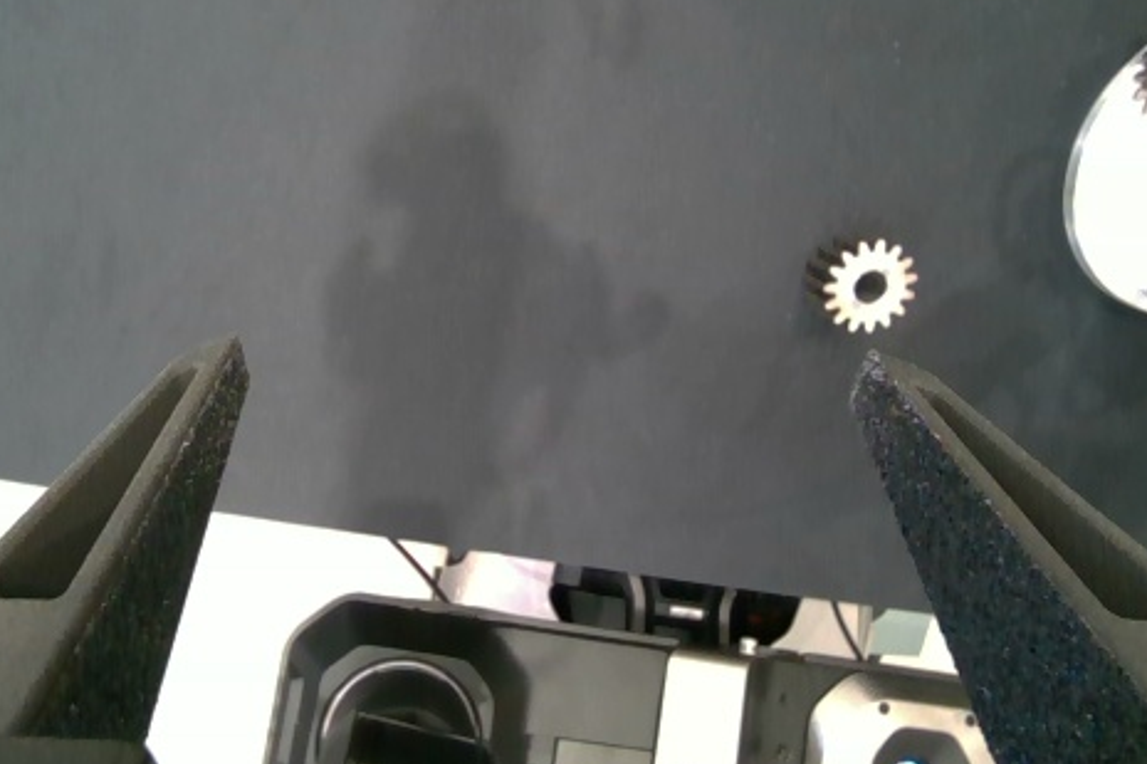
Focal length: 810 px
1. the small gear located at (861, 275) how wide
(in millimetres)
That'd be about 45 millimetres.
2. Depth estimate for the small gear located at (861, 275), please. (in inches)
That's 14.3 inches.
